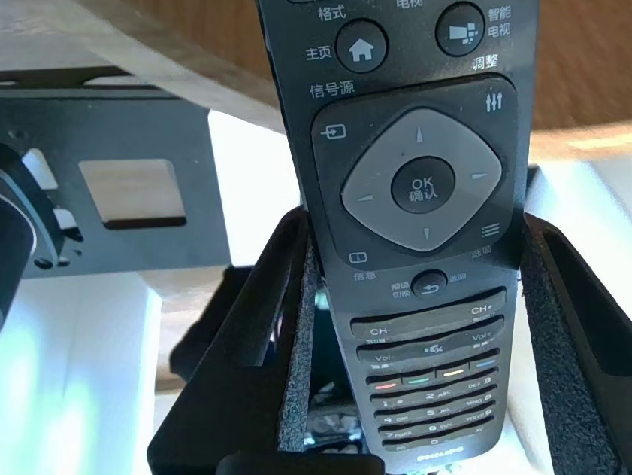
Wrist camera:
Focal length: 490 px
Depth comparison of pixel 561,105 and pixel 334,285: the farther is pixel 561,105.
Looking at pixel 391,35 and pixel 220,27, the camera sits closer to pixel 391,35.
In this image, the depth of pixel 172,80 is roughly fifteen centimetres.
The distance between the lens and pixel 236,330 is nine centimetres.
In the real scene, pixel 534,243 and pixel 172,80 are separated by eleven centimetres, point to point.
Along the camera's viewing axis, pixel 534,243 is eleven centimetres out.
